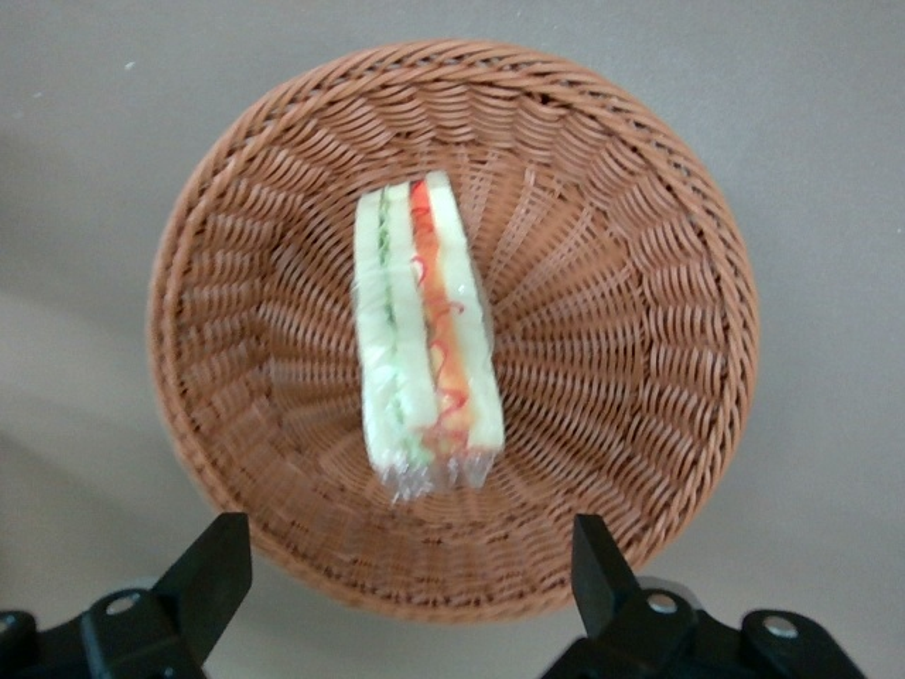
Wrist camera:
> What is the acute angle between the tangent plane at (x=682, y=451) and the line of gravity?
~31°
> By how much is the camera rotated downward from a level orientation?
~74°
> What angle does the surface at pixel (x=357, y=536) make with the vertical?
~31°
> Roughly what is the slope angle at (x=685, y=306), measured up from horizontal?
~59°
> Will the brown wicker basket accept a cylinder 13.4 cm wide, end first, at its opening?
yep
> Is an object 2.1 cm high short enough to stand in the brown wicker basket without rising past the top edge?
yep
